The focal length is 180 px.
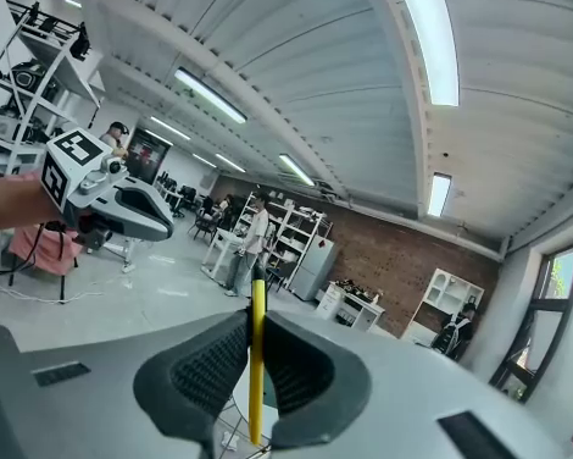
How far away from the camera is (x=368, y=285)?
17.763 feet

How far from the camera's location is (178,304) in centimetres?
245.9

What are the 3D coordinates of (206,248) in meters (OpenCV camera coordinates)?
(-2.706, 0.676, 5.844)

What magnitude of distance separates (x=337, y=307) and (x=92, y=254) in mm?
5923

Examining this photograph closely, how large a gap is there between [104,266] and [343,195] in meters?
6.83

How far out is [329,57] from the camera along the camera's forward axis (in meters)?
1.77

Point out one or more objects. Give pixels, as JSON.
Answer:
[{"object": "thin yellow pen", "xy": [255, 360]}]

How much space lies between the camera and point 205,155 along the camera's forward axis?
7.09 m

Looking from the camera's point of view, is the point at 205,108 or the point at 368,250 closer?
the point at 205,108

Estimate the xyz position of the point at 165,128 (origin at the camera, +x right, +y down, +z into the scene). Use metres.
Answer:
(-4.799, -4.094, 5.747)

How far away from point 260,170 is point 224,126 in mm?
2762

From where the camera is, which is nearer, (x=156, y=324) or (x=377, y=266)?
(x=156, y=324)

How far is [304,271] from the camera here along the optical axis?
19.355 ft

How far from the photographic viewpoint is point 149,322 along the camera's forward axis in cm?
177.2

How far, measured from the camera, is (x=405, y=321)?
14.660 ft

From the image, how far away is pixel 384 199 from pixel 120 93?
33.418 ft

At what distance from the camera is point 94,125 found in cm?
419.7
